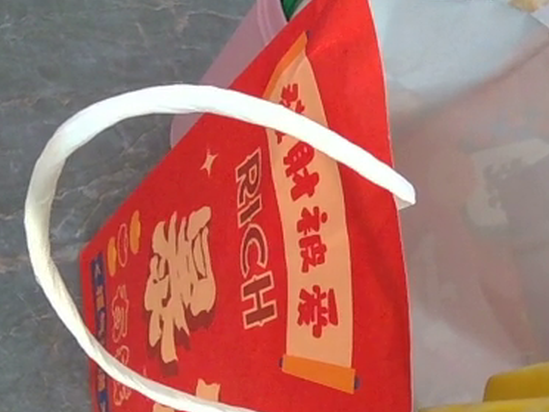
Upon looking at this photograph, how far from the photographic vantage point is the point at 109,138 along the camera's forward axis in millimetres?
417

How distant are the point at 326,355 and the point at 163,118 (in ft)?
1.106

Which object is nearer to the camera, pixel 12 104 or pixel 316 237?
pixel 316 237

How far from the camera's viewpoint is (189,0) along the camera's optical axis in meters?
0.511

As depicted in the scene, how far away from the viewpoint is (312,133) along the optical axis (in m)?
0.126

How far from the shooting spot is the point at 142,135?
432 millimetres

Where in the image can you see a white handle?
(55,152)

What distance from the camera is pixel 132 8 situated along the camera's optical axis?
475mm

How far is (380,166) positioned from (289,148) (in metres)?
0.038

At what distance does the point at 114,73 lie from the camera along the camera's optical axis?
17.38 inches

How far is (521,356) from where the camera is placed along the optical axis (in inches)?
9.50

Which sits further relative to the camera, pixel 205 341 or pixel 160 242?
pixel 160 242

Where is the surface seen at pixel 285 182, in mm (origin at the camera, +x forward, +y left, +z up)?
(162, -3, 6)

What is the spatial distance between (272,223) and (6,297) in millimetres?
237

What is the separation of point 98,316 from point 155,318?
0.306ft

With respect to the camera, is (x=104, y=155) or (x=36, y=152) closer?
(x=36, y=152)

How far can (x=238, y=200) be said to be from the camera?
0.183 metres

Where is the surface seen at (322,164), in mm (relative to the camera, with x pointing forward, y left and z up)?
(148, -12, 10)
